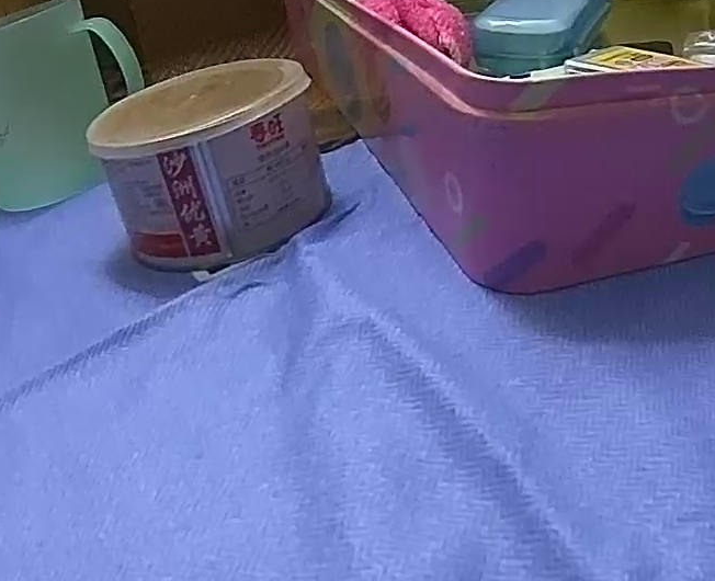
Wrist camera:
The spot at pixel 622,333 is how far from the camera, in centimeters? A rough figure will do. 23 centimeters.
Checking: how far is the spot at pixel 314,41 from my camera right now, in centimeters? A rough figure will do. 39 centimeters.
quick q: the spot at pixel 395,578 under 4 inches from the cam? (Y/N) N.
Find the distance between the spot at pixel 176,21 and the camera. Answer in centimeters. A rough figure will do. 46 centimeters.
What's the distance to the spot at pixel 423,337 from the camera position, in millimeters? 231 millimeters.
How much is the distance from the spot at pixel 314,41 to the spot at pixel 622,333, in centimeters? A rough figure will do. 24 centimeters.
